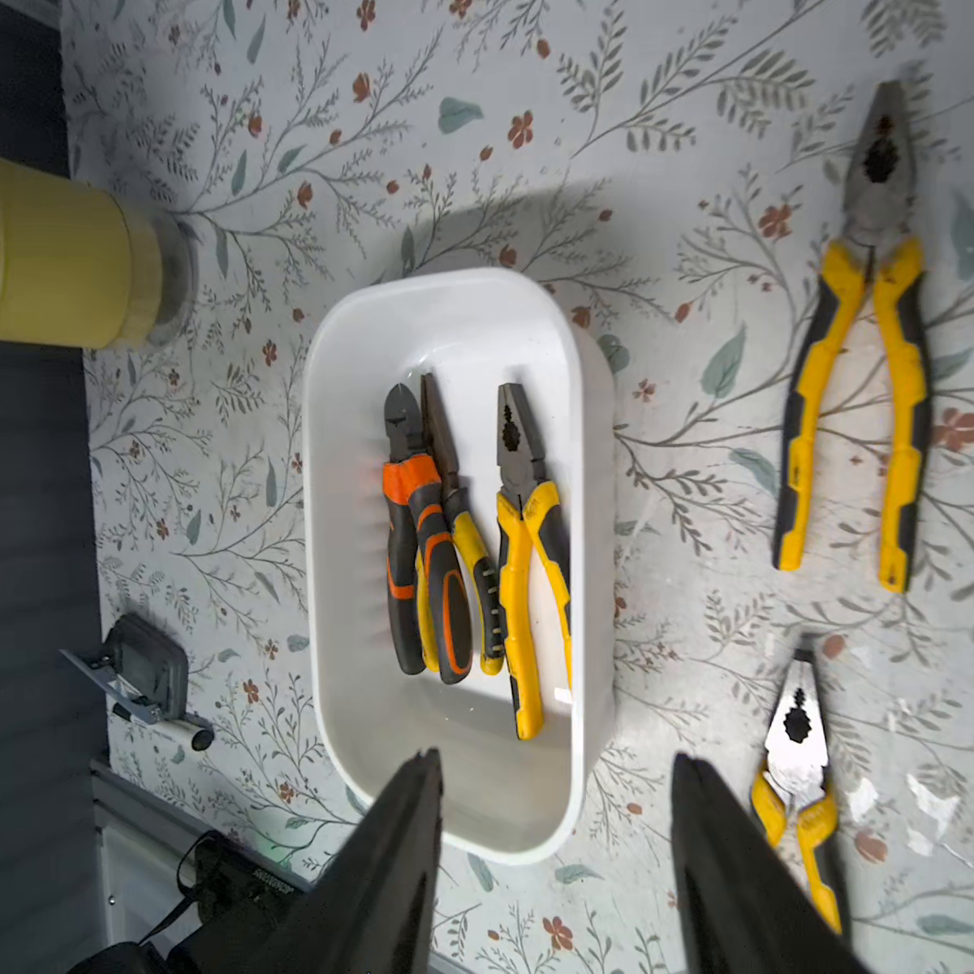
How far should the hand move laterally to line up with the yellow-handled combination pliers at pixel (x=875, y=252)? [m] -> right 0.115 m
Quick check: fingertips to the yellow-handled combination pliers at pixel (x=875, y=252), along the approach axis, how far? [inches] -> 6.1 in
